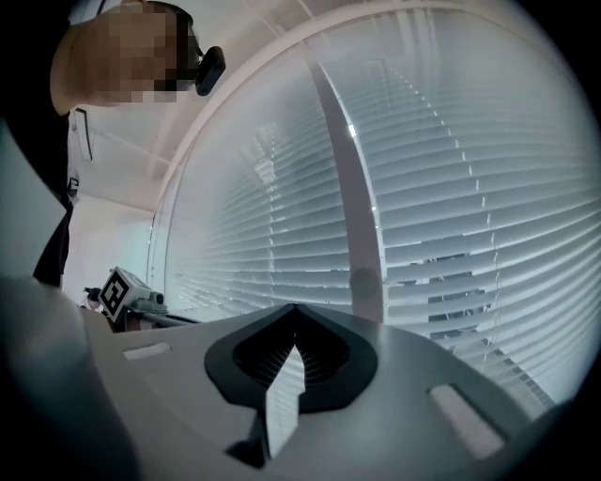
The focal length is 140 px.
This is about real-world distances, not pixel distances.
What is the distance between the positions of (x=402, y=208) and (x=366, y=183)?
5.9cm

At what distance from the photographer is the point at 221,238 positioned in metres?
0.381

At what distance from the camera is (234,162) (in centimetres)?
42.2

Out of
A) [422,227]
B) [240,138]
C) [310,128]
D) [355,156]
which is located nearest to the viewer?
[422,227]

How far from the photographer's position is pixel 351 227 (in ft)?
0.617

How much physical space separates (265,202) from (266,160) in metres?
0.121

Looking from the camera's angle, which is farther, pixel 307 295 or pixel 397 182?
pixel 307 295

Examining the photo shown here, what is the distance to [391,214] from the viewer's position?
16.2 centimetres

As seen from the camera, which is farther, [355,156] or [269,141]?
[269,141]

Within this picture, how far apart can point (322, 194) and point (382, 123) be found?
0.164 meters

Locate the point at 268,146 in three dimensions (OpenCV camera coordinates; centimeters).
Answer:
(-8.6, -24.3, 33.8)

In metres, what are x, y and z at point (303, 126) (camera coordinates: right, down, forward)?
(0.008, -0.255, 0.280)

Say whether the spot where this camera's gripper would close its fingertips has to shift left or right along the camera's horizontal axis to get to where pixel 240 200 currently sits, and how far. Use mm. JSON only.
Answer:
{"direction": "left", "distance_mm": 151}

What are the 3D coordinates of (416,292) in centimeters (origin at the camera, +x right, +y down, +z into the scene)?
(13.6, 6.5, 13.3)

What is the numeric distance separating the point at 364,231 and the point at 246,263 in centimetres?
25.2

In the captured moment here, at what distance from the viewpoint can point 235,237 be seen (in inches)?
13.54

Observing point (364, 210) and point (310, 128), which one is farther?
point (310, 128)

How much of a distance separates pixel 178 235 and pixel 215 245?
44.8 centimetres

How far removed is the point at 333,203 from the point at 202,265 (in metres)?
0.464

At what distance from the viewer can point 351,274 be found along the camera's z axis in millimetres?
179

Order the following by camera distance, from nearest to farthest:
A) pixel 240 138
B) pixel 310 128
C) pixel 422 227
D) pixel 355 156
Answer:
1. pixel 422 227
2. pixel 355 156
3. pixel 310 128
4. pixel 240 138

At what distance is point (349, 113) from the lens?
211 mm

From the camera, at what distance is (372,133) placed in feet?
0.616

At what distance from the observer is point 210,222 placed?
0.433 metres

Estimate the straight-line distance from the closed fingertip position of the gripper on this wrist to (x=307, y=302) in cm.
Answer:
12.1

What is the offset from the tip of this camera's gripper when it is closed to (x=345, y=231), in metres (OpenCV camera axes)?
(0.071, -0.061, 0.093)

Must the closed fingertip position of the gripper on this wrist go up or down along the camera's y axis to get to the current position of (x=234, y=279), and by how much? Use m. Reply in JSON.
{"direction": "down", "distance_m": 0.051}
